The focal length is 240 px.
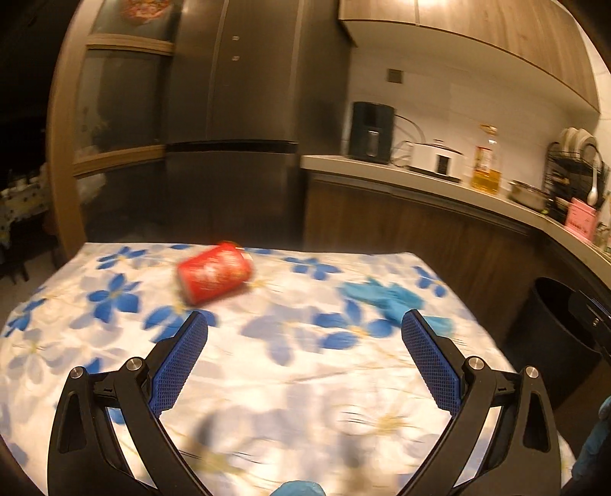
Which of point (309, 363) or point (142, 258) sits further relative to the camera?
point (142, 258)

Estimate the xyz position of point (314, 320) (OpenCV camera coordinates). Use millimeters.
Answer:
(12, 82, 266)

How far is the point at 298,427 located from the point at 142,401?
14.4 cm

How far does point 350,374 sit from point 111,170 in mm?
1186

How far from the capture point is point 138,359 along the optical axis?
63 millimetres

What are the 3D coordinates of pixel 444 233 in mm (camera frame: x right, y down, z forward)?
(497, -57, 730)

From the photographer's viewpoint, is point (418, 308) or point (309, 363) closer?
point (309, 363)

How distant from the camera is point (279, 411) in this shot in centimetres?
15.8

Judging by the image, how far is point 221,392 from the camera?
16.5 centimetres

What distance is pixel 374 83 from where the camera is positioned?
1052 mm

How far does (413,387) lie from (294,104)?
794 millimetres

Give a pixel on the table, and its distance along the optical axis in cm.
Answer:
[290,385], 18.3 cm

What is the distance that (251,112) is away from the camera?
705 mm

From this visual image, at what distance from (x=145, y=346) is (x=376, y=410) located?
0.23 meters

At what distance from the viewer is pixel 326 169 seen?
2.642 ft

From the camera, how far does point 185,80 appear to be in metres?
0.75

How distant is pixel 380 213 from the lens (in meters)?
0.81

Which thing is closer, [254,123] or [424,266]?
[424,266]
